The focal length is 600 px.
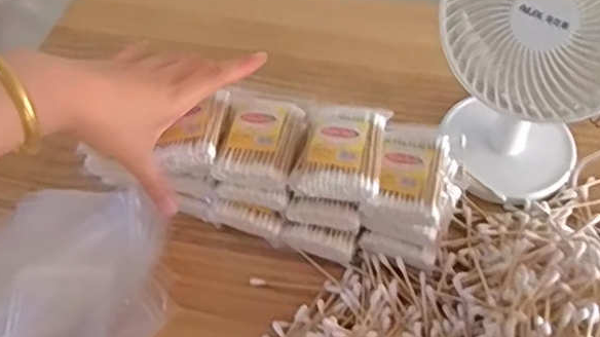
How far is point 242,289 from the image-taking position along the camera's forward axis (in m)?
0.471

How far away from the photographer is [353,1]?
2.195 feet

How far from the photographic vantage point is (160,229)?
1.609 feet

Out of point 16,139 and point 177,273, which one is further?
point 177,273

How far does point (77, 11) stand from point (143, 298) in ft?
1.158

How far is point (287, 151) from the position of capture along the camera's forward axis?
0.458 meters

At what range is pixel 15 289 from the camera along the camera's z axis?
0.457m

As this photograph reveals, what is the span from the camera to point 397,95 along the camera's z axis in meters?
0.571

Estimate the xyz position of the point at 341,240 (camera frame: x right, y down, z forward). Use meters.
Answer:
(0.031, 0.054, 0.455)

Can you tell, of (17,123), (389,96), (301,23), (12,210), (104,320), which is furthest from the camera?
(301,23)

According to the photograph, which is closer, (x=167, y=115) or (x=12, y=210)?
(x=167, y=115)

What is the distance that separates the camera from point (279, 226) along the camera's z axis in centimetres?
46.5

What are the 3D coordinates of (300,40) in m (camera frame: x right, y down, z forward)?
(0.001, -0.135, 0.631)

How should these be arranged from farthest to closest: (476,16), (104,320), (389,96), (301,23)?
(301,23), (389,96), (104,320), (476,16)

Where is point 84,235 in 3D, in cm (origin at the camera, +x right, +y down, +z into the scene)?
(-16.9, 5.3, 48.2)

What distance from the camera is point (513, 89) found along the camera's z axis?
1.354 ft

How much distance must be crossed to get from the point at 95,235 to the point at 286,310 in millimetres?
162

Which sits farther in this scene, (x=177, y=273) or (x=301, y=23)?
(x=301, y=23)

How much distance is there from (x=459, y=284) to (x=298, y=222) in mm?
125

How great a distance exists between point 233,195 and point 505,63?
219mm

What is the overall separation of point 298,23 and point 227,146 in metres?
0.238

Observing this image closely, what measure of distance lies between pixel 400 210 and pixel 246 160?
0.118 m

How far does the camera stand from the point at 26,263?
46.8cm
